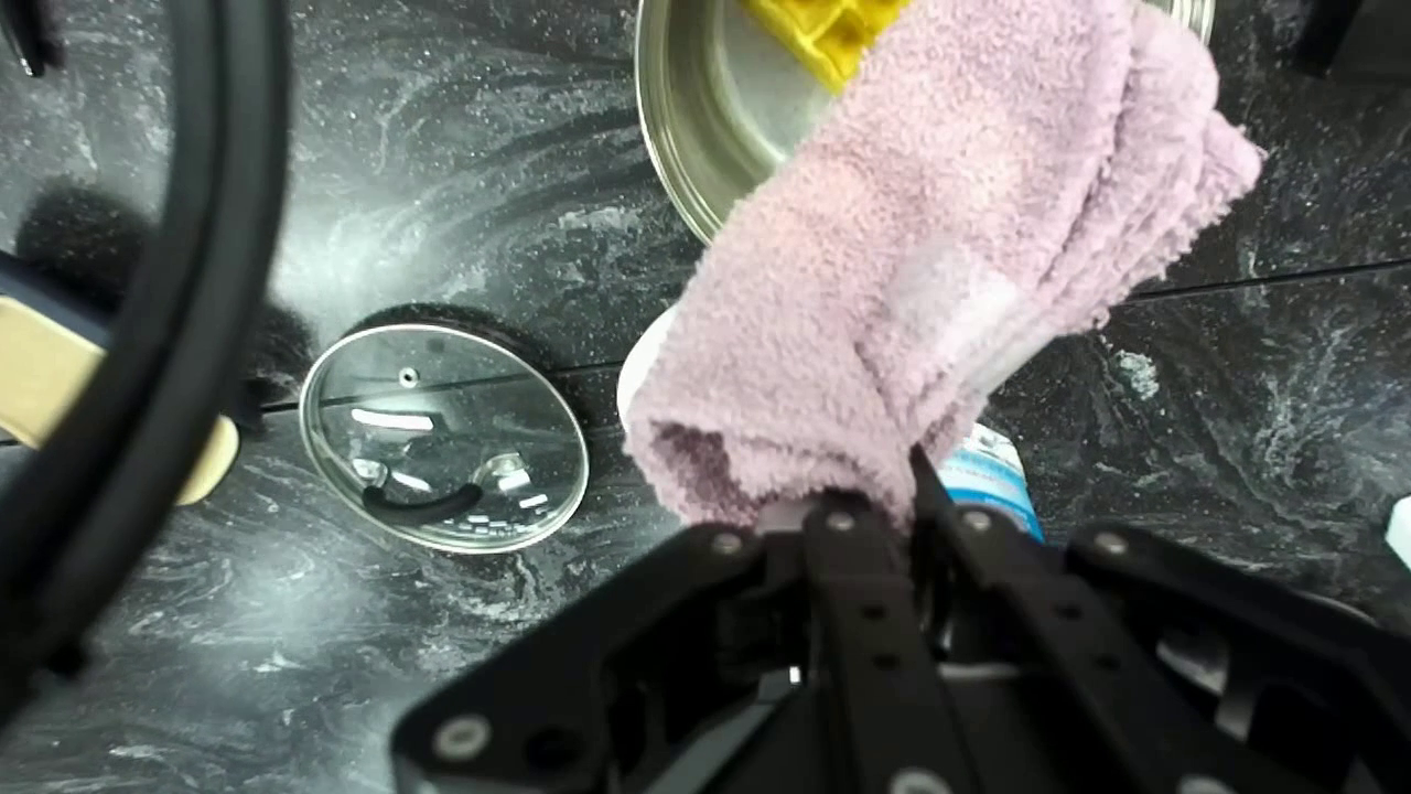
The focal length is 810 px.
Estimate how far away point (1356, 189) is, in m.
0.37
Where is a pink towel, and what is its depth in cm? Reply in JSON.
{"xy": [1021, 161], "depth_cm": 15.3}
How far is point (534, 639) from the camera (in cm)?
10.0
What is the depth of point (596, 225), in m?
0.40
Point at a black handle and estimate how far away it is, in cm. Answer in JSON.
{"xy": [453, 505], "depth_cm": 42.6}
